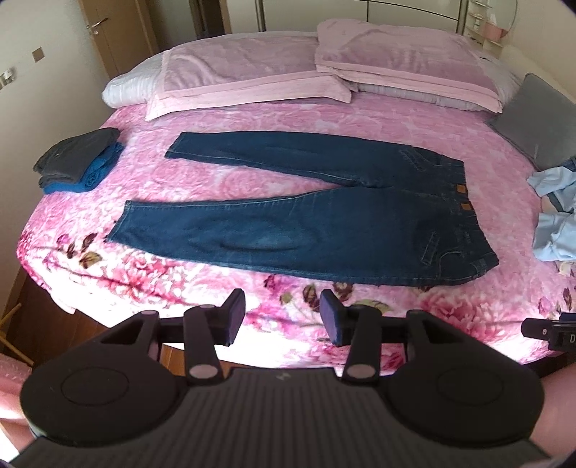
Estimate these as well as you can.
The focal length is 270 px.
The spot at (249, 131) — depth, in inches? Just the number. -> 30.8
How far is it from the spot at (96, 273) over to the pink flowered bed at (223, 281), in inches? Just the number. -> 12.6
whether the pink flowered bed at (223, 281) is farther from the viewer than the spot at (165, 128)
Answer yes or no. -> No.
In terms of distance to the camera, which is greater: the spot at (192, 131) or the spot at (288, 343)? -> spot at (192, 131)
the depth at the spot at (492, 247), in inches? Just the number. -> 19.5
